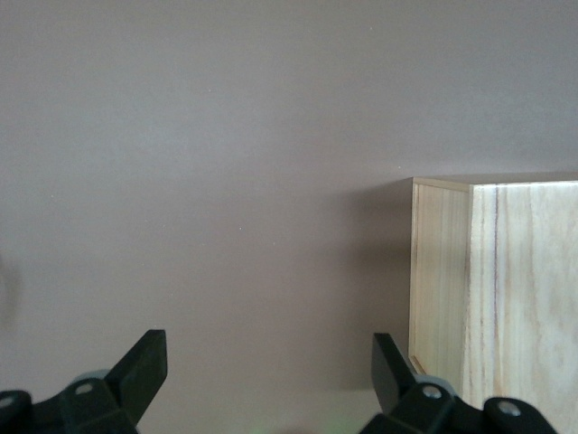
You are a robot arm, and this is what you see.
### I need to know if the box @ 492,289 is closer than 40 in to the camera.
Yep

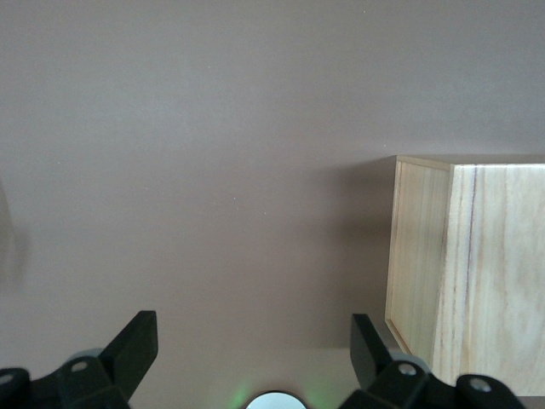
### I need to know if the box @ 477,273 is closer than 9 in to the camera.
Nope

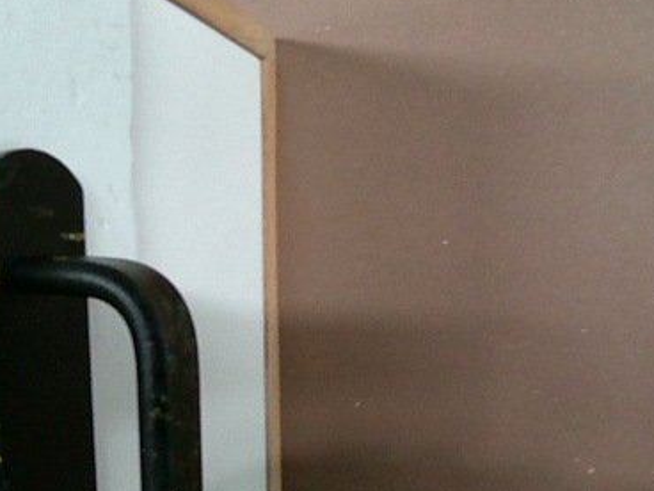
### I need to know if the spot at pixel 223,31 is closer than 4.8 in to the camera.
Nope

